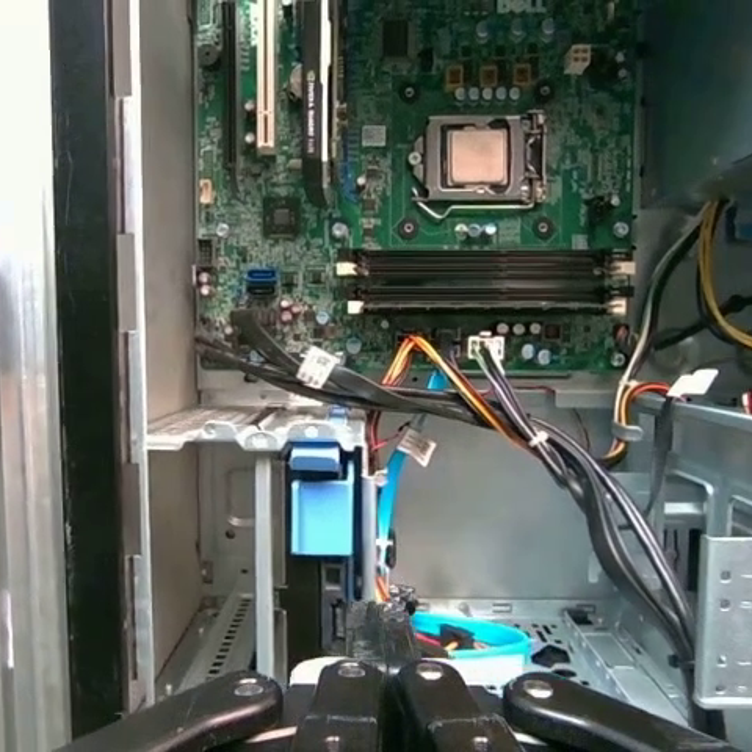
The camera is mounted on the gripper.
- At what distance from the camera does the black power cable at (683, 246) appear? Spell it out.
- thirty-three centimetres
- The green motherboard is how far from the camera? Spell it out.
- thirty-five centimetres
